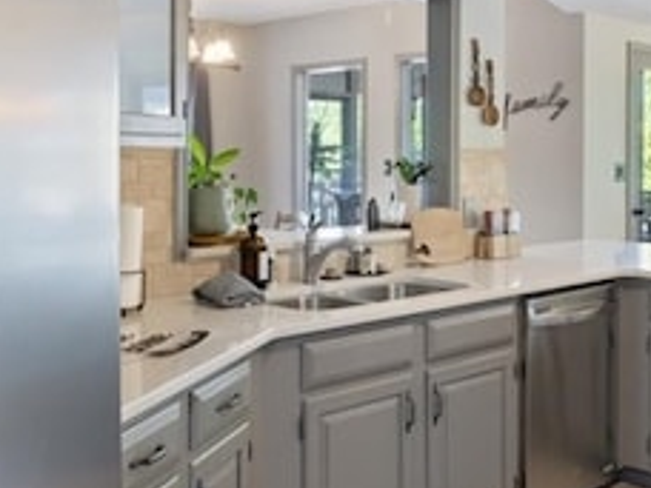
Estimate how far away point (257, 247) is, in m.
3.100
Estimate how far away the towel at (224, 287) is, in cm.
283.4
